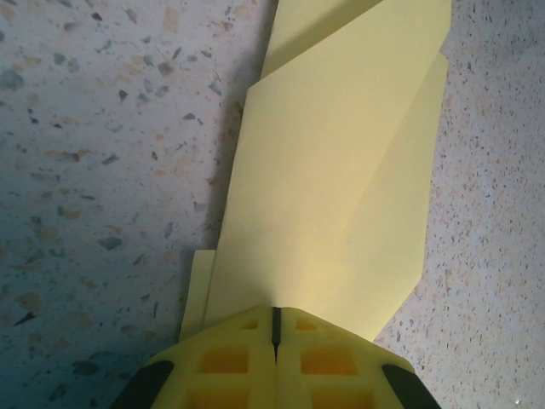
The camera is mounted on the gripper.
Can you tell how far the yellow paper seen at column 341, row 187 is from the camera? 4.2 inches
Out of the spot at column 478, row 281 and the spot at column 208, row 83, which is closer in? The spot at column 208, row 83
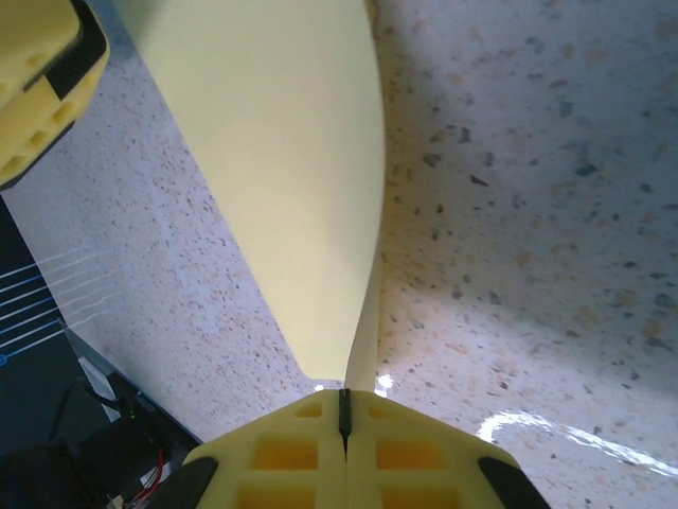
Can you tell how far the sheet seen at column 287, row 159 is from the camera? 4.9 inches
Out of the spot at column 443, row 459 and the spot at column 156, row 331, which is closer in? The spot at column 443, row 459
